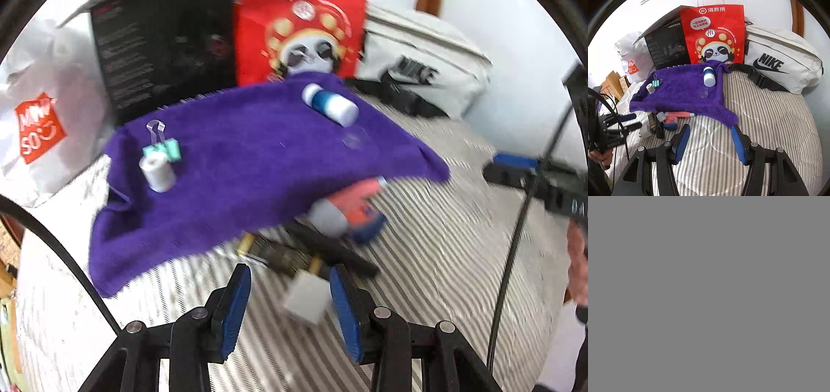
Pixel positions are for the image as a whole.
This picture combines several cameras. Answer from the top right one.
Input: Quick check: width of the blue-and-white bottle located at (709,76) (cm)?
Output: The blue-and-white bottle located at (709,76): about 3.6 cm.
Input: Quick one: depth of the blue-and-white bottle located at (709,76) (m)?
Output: It's about 0.273 m away.
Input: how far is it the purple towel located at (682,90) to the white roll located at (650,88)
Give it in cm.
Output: That's roughly 13.8 cm.
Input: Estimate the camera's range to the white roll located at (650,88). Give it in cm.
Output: About 30.4 cm.
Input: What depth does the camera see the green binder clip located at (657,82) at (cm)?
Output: The camera is 33.8 cm from the green binder clip located at (657,82).
